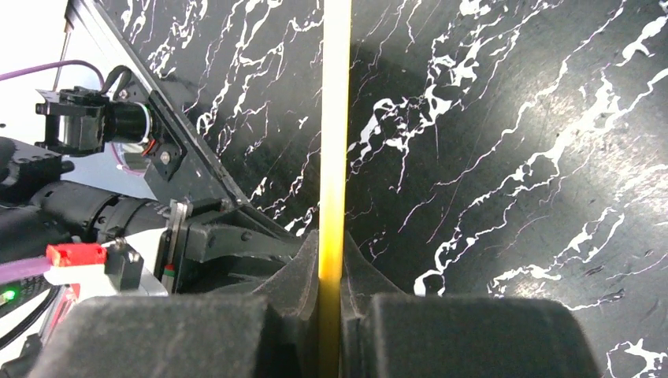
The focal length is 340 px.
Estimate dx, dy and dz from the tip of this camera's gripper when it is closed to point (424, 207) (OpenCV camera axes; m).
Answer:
(0.092, -0.004, 0.171)

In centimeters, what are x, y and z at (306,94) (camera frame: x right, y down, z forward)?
(-3.1, -10.8, 37.7)

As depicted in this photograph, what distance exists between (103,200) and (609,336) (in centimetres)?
38.9

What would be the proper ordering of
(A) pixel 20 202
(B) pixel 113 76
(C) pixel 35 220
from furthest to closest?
1. (B) pixel 113 76
2. (A) pixel 20 202
3. (C) pixel 35 220

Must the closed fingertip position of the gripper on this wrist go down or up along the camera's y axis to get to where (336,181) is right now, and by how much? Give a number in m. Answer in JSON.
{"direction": "up", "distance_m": 0.020}

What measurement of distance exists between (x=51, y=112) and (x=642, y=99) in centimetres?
57.4

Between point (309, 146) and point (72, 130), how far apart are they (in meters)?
0.30

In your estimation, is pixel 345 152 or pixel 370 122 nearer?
pixel 345 152

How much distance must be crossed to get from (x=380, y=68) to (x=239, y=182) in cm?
23.1

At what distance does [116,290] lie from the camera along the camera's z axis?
0.15m

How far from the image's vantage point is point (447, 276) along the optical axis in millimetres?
315

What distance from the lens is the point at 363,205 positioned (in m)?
0.35

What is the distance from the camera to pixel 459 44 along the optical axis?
0.947 ft

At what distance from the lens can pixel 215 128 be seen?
0.46m

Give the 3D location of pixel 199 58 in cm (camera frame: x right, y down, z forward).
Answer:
(-18.4, -18.3, 46.4)

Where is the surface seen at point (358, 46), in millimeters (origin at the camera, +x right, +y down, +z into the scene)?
(24, -144, 337)

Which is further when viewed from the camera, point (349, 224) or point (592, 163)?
point (349, 224)

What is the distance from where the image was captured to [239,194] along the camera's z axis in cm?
45.3

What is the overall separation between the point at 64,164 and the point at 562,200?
1.287 ft

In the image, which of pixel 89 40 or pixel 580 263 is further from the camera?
pixel 89 40

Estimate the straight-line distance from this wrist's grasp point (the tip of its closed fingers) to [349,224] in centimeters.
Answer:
21.8

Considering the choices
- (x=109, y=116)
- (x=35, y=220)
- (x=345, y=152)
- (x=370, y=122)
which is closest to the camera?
(x=345, y=152)

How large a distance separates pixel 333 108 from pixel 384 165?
26.0cm

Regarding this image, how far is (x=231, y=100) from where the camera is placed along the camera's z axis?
1.442 feet

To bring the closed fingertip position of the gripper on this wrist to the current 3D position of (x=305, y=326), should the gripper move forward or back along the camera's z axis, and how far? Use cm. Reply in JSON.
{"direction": "back", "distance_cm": 9.5}

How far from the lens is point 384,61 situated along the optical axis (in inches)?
12.81

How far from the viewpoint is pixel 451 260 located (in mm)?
312
